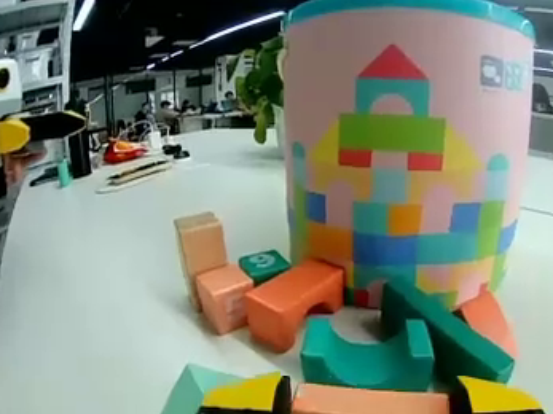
Input: Compute the norm of the vector from the point at (403, 397) to the bucket at (408, 144). Report lengths in centimeters. Answer in a sentence.
Output: A straight line from the point at (403, 397) to the bucket at (408, 144) would be 12.9 centimetres long.
Input: Could you tell me how far apart the point at (257, 304) and the point at (300, 304) really are in centimeters? Answer in a sentence.
Output: A straight line from the point at (257, 304) to the point at (300, 304) would be 2.5 centimetres long.
Input: Estimate the camera's range to the point at (502, 23). Report lengths in centimeters. Answer in a sentence.
Output: The z-distance from the camera to the point at (502, 23) is 14.0 centimetres.
Input: Which has more distance from the camera: the point at (403, 397) or the point at (257, 304)? Answer in a sentence.
Output: Of the point at (257, 304) and the point at (403, 397), the camera is farther from the point at (257, 304).
